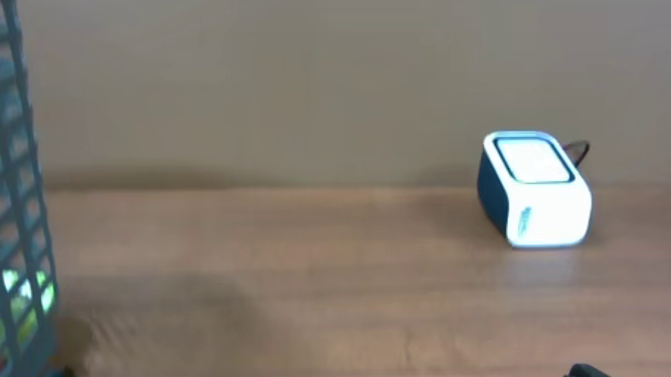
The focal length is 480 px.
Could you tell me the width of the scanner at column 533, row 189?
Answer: 11.7 cm
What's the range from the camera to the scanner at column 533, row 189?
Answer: 48.4 cm
